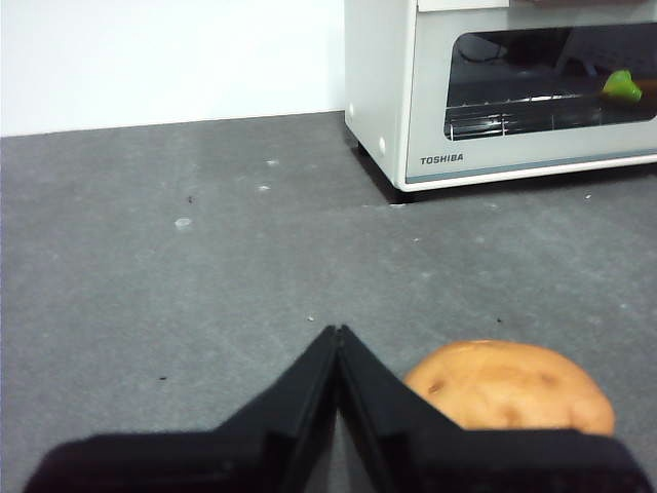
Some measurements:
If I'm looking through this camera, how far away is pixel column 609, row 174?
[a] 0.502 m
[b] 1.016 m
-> [a]
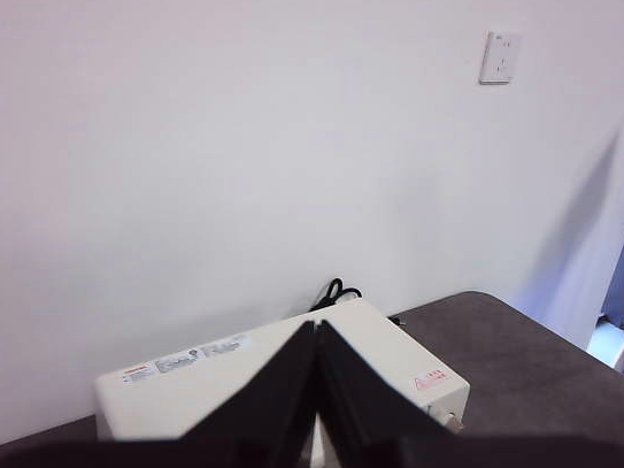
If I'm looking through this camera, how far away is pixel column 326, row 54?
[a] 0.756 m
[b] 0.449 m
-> [a]
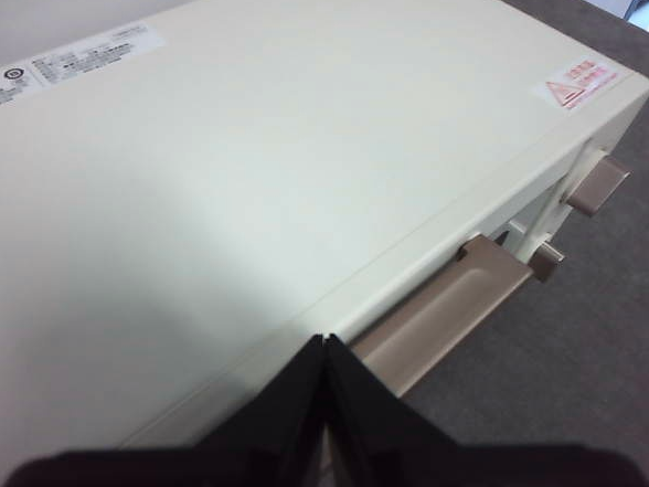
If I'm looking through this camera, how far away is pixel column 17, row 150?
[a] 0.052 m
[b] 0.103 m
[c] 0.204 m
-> [c]
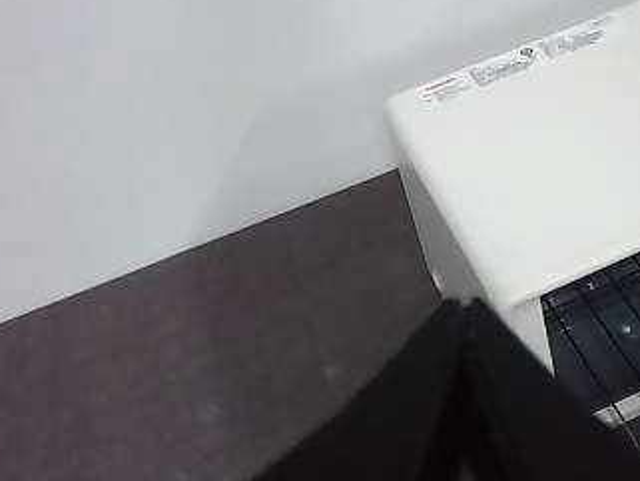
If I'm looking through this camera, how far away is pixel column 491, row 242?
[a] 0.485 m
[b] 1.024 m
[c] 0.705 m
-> [a]
